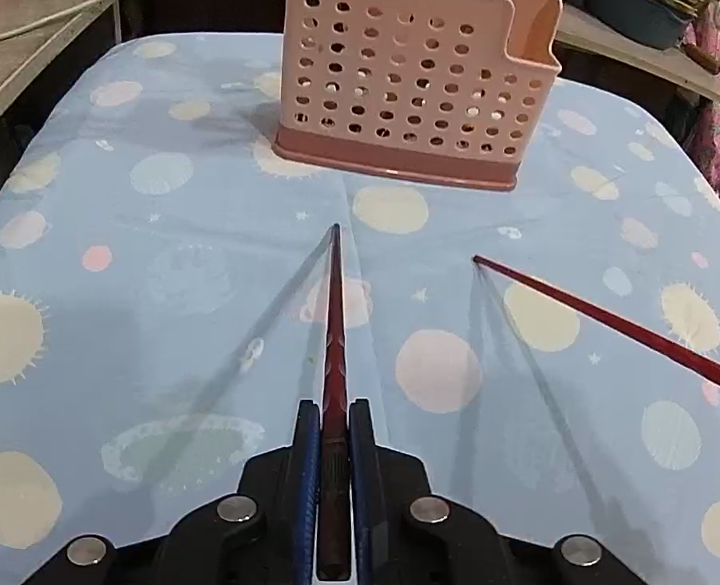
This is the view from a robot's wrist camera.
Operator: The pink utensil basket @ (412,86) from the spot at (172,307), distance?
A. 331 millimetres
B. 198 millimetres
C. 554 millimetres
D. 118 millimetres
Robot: B.
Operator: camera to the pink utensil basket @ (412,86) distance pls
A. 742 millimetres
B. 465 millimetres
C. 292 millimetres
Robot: C.
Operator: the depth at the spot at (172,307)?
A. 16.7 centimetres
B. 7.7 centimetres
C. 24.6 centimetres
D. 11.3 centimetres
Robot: C.
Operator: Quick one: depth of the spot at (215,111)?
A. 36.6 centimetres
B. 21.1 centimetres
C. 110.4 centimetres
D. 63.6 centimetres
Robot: A.
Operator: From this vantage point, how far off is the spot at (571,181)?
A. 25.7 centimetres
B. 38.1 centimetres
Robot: B.
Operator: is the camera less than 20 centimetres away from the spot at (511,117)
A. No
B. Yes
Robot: A.
